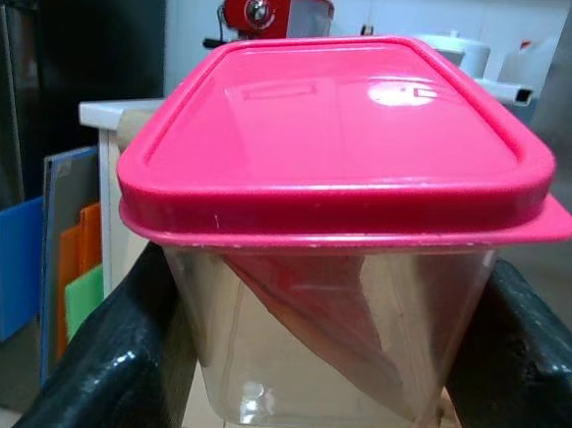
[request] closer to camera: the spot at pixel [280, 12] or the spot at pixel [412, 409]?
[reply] the spot at pixel [412, 409]
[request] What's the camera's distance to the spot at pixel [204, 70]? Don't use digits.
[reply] ten centimetres
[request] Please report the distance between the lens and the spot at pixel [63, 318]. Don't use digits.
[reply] eighty centimetres
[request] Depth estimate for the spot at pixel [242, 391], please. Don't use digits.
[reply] nine centimetres
